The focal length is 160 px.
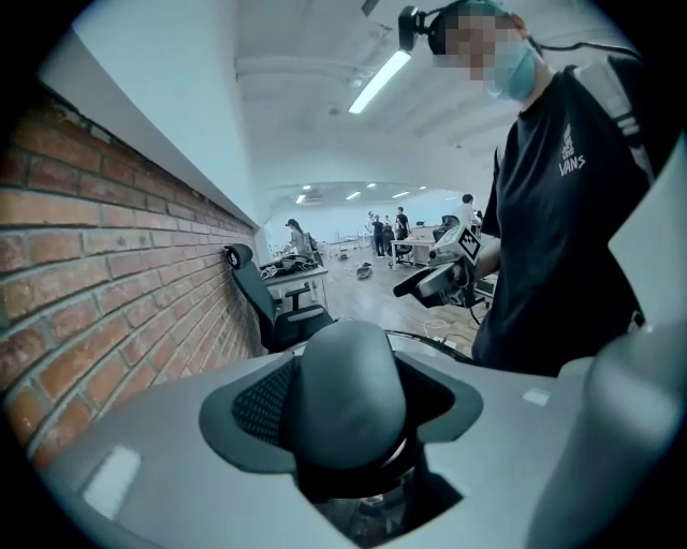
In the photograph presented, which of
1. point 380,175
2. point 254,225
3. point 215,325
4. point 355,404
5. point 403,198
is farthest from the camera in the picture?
point 403,198

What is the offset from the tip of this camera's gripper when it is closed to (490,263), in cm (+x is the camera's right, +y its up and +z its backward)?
(31.5, 7.6, -17.3)

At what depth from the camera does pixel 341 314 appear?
231.4 centimetres

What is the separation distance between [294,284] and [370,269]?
106.36 inches

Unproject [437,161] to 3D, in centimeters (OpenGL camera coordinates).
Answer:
(210.7, 251.1, -288.3)

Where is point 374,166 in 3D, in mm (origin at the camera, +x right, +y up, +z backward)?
(583, 2003, -2679)

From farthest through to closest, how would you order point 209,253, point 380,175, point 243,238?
point 380,175
point 243,238
point 209,253

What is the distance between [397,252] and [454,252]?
13.425 ft

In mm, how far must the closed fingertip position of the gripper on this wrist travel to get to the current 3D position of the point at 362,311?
2278

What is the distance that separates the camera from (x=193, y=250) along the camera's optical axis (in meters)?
0.560

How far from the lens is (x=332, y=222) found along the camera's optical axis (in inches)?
193.87

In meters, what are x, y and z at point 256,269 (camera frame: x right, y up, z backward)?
(-0.739, 0.034, -1.283)

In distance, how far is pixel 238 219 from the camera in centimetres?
156.9

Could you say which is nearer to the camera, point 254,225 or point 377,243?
point 254,225

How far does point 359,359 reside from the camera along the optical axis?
0.254 ft

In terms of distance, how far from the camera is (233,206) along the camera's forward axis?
38.31 inches

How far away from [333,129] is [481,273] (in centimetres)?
304.6

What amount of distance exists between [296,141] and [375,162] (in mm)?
1436

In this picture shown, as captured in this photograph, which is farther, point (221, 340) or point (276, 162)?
point (276, 162)

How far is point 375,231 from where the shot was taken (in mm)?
4706

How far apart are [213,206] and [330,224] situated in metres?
4.249

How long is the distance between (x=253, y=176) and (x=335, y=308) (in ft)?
8.222

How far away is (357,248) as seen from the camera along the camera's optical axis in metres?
5.455

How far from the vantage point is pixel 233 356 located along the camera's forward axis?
2.286 ft

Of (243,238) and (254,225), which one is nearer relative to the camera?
(243,238)

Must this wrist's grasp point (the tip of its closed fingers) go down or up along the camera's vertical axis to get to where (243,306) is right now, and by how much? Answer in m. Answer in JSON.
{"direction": "down", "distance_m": 0.202}

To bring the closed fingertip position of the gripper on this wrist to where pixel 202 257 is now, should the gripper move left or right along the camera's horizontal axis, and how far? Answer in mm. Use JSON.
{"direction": "left", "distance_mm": 686}
